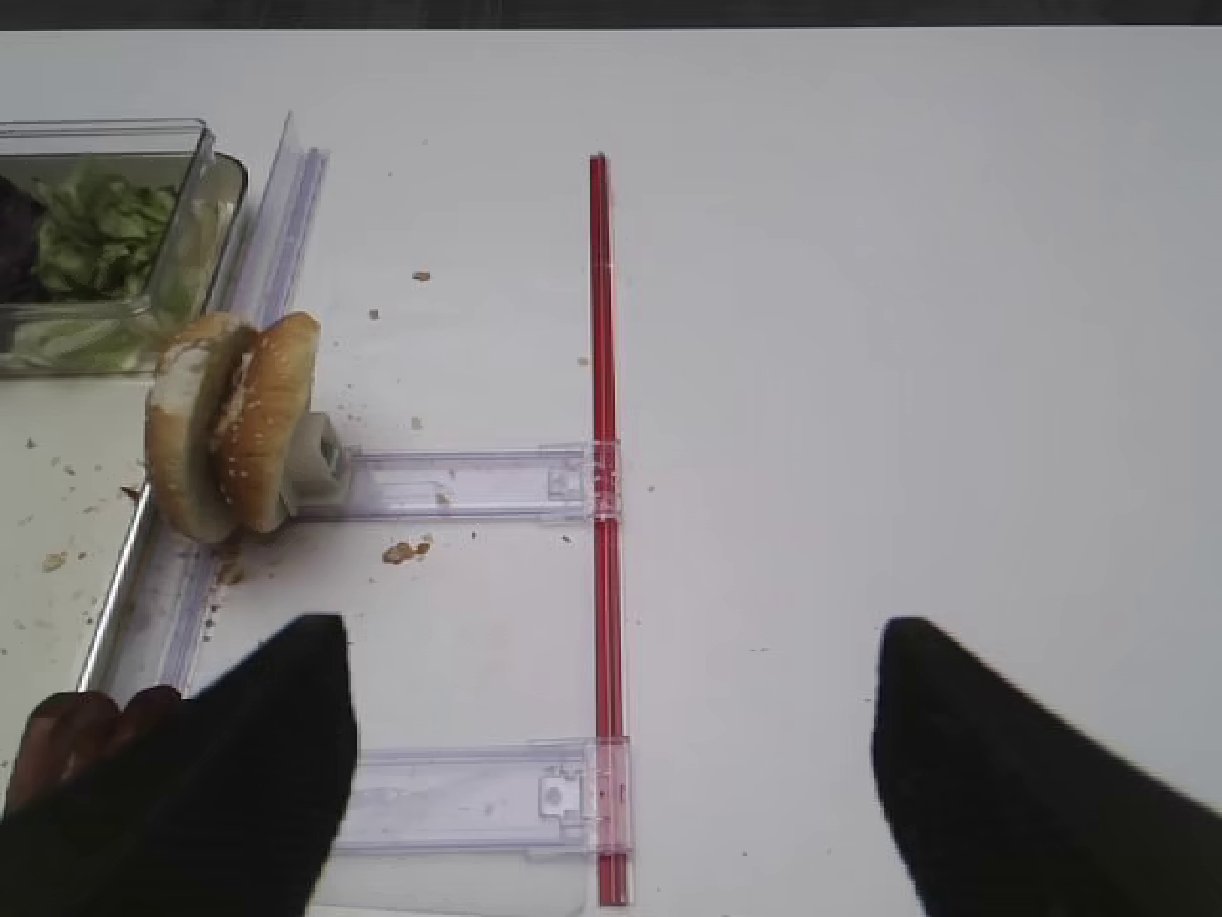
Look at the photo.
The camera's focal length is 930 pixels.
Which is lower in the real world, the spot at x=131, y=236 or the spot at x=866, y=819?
Of the spot at x=131, y=236 and the spot at x=866, y=819, the spot at x=866, y=819 is lower.
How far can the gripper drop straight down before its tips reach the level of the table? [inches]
To bring its tips level with the table, the hand must descend 8.9 inches.
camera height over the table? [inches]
The camera is 13.4 inches above the table.
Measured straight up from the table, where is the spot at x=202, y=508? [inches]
Relative to the table, the height of the spot at x=202, y=508 is 2.0 inches.
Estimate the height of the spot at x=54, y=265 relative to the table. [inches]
Measured up from the table, the spot at x=54, y=265 is at 1.1 inches.
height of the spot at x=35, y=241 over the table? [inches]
Relative to the table, the height of the spot at x=35, y=241 is 0.9 inches.
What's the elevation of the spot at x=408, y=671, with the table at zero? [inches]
The spot at x=408, y=671 is 0.0 inches above the table.
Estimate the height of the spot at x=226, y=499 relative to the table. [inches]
Measured up from the table, the spot at x=226, y=499 is at 1.9 inches.
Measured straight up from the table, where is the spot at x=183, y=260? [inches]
Measured up from the table, the spot at x=183, y=260 is at 1.3 inches.
